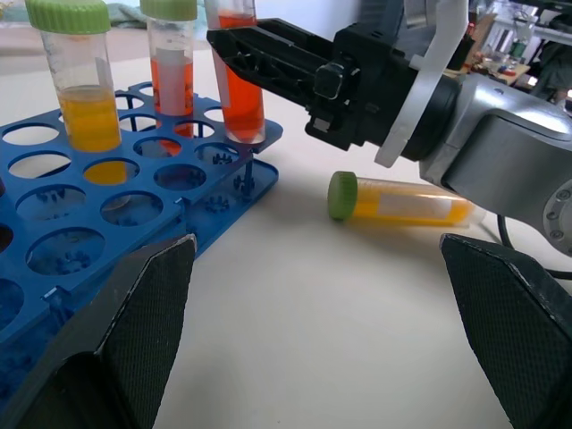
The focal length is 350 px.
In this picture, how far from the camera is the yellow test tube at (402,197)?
9.7 inches
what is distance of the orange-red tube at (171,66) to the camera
9.2 inches
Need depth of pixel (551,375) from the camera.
2.4 inches
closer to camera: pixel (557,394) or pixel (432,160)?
pixel (557,394)
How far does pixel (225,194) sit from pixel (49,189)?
4.1 inches
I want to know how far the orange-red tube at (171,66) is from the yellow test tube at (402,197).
7.1 inches
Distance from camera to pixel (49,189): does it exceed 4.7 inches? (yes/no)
yes
